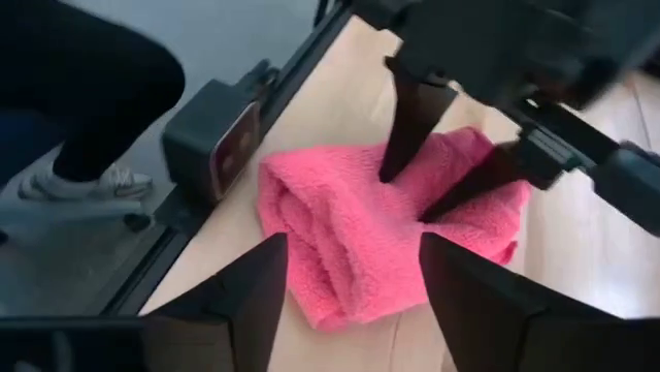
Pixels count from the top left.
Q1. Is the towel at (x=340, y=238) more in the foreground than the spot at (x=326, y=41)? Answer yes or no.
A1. Yes.

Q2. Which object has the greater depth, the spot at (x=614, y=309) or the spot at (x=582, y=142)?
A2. The spot at (x=614, y=309).

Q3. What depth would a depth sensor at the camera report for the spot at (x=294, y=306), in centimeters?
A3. 17.1 cm.

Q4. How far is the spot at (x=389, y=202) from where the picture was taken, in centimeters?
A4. 20.5 cm.

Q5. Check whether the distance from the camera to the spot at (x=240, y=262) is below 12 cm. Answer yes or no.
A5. Yes.

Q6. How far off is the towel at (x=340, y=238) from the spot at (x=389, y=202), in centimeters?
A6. 5.0 cm.

